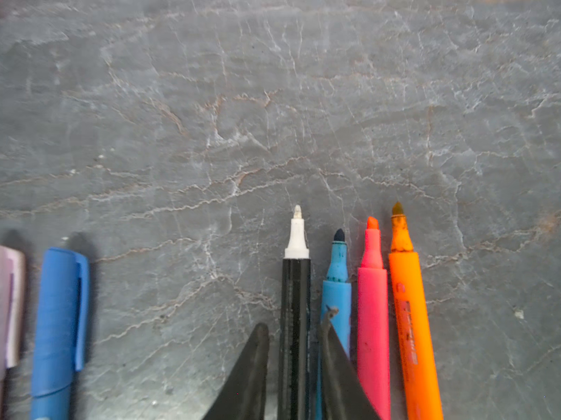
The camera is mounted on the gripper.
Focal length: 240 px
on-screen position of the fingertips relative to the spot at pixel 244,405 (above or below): Above.
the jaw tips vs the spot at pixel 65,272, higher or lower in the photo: Lower.
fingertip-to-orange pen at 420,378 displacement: 6 centimeters right, 3 centimeters down, 0 centimeters forward.
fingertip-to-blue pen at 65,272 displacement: 11 centimeters left, 1 centimeter up, 2 centimeters forward.
